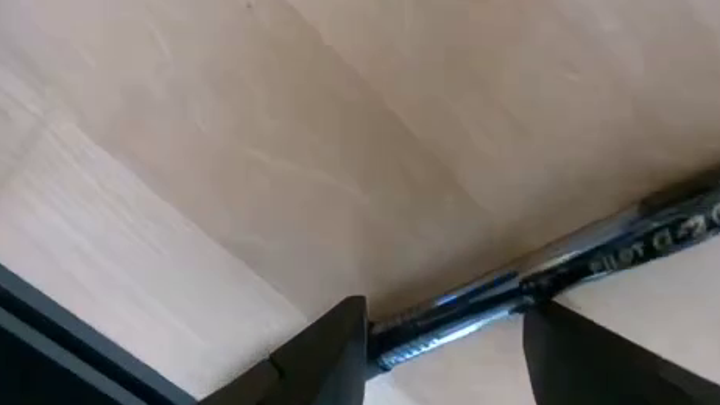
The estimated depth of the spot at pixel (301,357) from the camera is 7.4 cm.
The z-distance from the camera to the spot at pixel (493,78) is 7.2 cm.
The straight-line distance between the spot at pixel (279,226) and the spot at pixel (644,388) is 5.9 cm.
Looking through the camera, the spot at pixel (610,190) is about 7.9 cm away.
